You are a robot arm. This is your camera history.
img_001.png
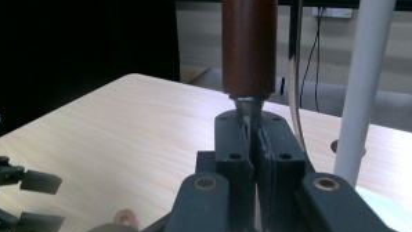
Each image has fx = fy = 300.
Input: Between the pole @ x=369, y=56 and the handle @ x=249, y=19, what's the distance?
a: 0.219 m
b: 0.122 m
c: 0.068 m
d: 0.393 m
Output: b
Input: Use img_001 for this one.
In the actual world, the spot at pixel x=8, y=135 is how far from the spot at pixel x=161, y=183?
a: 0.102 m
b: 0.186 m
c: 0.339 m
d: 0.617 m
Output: c
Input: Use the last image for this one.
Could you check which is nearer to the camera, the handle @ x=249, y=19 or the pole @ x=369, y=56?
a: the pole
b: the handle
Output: b
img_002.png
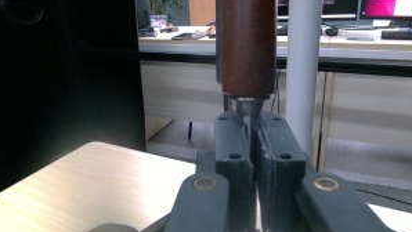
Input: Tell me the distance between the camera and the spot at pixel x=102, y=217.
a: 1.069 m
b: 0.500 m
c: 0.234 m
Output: b
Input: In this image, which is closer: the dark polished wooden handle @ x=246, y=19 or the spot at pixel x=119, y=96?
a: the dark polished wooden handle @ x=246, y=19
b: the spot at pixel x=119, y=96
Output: a
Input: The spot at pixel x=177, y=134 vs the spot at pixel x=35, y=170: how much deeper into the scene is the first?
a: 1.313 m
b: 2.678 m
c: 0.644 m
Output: c
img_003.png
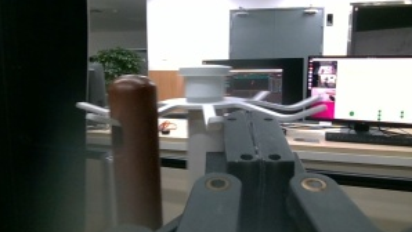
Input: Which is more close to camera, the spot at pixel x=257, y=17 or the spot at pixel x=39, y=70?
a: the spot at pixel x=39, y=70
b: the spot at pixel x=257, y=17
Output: a
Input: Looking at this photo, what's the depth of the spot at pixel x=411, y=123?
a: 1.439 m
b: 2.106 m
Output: a
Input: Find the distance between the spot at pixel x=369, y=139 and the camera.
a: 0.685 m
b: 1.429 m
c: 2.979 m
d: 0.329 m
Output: b
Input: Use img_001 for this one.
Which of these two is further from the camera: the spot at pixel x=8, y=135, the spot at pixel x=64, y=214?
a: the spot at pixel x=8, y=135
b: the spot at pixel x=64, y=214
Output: a
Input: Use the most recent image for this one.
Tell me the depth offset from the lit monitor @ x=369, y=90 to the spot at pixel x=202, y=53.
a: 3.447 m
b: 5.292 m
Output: a
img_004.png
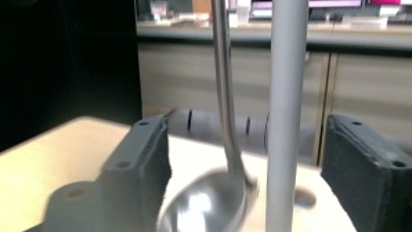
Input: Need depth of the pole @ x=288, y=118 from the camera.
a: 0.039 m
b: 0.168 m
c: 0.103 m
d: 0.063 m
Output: b
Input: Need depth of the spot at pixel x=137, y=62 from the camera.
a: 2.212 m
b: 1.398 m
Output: b
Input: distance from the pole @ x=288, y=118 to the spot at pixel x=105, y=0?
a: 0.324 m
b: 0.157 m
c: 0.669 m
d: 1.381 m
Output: d
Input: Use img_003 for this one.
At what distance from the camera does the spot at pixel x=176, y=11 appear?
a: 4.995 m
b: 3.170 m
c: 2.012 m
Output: a
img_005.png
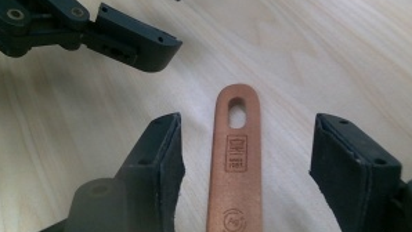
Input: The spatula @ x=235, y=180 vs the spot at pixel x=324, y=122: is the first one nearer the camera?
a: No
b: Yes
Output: a
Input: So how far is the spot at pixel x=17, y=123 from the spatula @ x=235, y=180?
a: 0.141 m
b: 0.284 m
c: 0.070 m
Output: a
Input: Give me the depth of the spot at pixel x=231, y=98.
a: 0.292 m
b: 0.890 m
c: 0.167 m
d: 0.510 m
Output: c
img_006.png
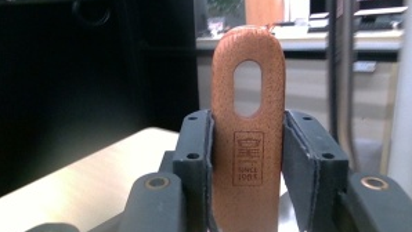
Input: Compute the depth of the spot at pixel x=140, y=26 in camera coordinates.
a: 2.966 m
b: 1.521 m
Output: b
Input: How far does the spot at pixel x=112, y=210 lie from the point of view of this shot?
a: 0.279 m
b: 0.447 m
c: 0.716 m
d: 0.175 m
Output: b
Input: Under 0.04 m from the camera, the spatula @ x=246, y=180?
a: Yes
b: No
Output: b
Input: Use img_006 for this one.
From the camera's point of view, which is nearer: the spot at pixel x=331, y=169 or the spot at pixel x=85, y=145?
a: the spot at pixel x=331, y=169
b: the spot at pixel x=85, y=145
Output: a
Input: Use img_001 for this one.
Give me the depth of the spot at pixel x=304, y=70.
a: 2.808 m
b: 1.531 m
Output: b
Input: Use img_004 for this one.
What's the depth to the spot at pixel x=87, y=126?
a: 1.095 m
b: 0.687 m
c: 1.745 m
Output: b
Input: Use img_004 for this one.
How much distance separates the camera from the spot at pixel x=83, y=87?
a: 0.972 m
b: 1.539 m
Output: b
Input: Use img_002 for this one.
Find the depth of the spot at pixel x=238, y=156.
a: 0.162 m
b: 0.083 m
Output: b
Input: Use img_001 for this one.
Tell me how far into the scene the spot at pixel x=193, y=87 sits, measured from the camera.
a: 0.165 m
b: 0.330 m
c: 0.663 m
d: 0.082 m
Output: c
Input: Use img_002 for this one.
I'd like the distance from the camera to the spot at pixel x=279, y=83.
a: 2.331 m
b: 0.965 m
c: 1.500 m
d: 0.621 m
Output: c
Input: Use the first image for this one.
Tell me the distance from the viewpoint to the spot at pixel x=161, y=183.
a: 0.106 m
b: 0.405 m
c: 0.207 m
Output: b
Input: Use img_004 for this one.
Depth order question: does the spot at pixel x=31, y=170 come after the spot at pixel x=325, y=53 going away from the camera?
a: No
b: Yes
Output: a
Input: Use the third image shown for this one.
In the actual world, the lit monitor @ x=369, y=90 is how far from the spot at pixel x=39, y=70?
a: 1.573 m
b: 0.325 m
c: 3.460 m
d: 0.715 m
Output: a
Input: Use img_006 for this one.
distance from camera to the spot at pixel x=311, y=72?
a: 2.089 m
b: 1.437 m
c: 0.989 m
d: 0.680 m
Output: b
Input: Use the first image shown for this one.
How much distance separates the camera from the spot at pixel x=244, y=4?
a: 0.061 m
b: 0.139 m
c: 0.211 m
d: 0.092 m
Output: d
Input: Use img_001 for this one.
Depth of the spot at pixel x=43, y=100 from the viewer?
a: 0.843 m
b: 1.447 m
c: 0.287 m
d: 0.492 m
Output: b
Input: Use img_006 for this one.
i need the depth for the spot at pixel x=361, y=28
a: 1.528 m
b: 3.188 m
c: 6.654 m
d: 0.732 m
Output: a
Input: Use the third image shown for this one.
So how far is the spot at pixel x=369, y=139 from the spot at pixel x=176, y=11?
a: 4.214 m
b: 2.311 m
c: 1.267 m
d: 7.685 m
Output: a
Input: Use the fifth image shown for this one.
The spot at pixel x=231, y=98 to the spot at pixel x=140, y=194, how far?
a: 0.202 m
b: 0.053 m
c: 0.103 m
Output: c
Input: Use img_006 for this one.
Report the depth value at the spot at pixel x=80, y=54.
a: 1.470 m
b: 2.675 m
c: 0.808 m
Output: a
